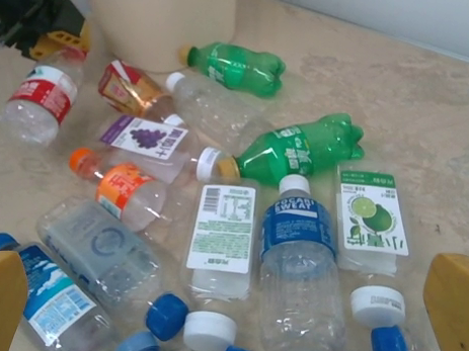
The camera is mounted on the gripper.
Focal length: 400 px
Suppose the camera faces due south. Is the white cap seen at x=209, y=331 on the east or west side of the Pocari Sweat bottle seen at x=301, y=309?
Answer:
east
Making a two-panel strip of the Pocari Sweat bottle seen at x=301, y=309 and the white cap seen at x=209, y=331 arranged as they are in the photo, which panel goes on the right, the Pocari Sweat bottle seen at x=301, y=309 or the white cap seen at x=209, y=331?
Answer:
the Pocari Sweat bottle
